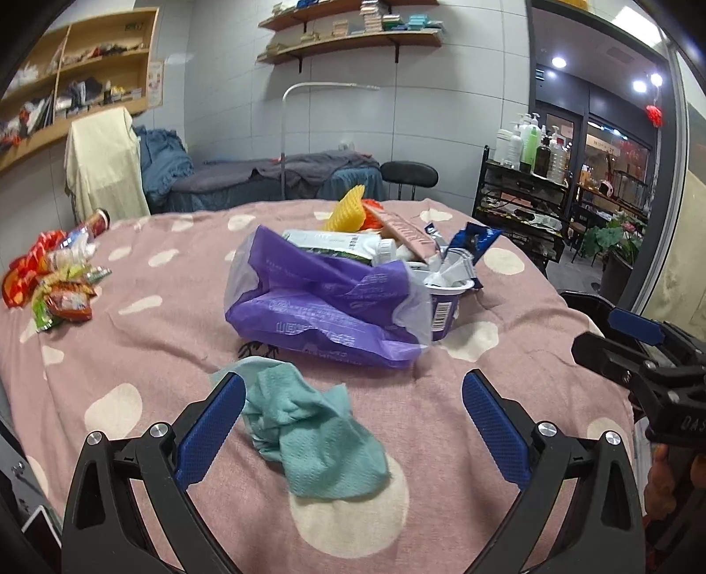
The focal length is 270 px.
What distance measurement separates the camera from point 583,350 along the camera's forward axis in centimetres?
10.0

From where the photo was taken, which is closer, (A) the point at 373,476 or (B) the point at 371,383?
(A) the point at 373,476

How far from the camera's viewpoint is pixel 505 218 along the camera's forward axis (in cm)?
73.8

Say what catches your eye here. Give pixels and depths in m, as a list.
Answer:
- crumpled teal tissue [309, 437]: 0.125 m
- bed [508, 380]: 0.164 m

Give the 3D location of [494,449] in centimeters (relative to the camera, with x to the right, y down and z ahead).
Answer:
(4.9, 5.4, 7.5)

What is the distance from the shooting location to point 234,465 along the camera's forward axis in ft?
0.417

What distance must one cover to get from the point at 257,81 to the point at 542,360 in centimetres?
233.2

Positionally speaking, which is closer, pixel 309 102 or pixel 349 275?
pixel 349 275

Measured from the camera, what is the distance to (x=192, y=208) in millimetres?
1317

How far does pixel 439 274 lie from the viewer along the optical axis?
0.274 m

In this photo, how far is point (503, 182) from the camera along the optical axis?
0.805 m

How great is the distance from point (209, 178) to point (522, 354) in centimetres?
161.1

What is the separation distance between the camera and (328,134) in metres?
1.507

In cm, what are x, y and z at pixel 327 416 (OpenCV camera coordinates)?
(-1.3, 5.9, 12.5)

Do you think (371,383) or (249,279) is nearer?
(371,383)

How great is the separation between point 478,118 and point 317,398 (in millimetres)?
1502

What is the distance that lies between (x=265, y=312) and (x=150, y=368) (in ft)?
0.440

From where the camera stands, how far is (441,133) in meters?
1.206
